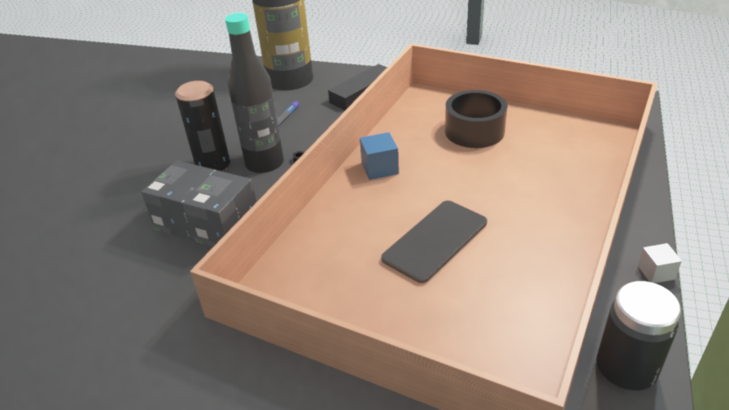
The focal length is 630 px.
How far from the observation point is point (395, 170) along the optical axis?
90.9 cm

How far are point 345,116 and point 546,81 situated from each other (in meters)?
0.340

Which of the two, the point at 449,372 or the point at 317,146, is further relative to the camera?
the point at 317,146

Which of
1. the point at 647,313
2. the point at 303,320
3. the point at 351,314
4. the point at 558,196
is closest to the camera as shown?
the point at 647,313

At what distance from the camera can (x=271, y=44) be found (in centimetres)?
108.1

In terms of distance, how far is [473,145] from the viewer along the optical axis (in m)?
0.952

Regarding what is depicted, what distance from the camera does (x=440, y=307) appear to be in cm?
71.5

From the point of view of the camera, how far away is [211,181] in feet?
2.687

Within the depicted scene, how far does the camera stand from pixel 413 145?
97.1 centimetres

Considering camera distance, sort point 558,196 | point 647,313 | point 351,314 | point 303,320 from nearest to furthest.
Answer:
point 647,313 < point 303,320 < point 351,314 < point 558,196

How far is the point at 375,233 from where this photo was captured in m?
0.817

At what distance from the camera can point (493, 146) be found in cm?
95.7

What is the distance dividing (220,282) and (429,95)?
567mm

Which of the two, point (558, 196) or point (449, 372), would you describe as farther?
point (558, 196)

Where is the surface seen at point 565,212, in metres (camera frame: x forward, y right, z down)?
(0.828, 0.266, 0.010)

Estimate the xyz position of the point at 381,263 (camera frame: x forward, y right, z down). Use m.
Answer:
(0.774, 0.022, 0.073)

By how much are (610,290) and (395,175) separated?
336 mm

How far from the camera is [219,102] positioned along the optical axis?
1.114 meters

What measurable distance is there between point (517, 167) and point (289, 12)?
0.459 meters

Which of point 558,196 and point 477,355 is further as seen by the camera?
point 558,196

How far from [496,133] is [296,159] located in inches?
12.02

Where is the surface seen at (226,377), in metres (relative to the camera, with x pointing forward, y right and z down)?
(0.660, -0.145, 0.182)

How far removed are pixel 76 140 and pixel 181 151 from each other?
0.196m
